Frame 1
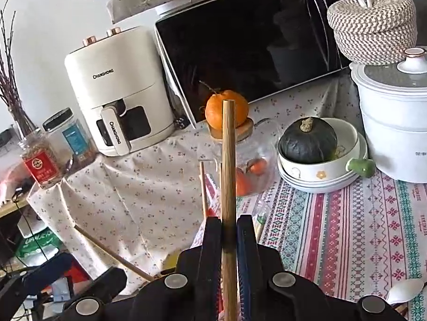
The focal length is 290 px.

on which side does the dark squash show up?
right

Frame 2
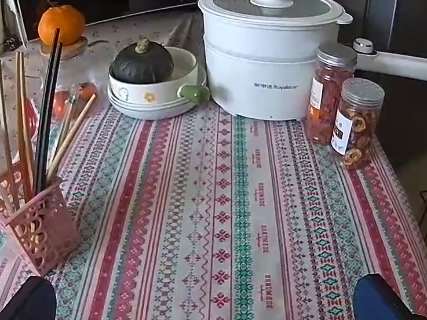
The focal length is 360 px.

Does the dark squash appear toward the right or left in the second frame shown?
left

